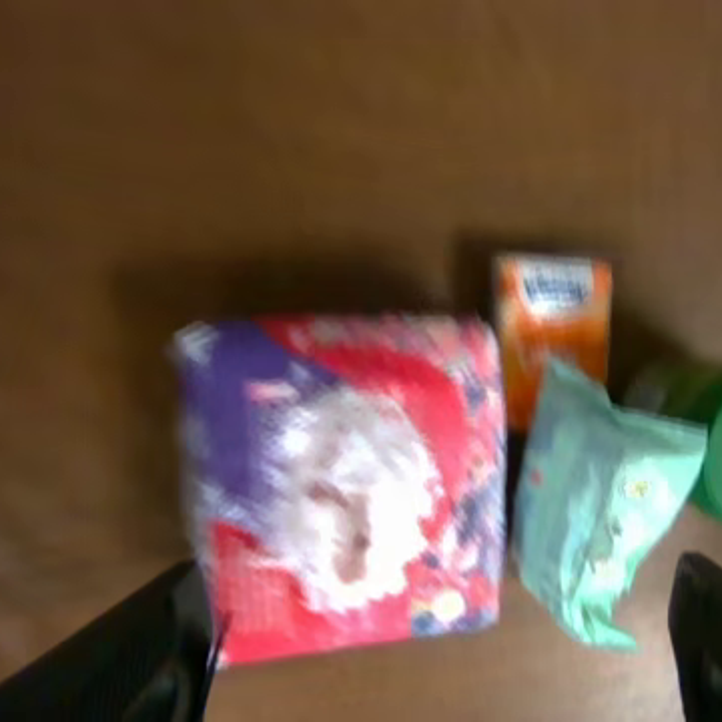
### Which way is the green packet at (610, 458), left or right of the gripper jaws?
right

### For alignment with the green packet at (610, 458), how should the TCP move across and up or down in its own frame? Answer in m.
right 0.063 m, down 0.070 m

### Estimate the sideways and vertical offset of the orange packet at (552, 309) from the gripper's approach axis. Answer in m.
right 0.047 m, down 0.033 m

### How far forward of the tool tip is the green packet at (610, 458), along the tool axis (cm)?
13.7 cm

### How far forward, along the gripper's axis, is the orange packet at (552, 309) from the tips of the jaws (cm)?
19.8 cm

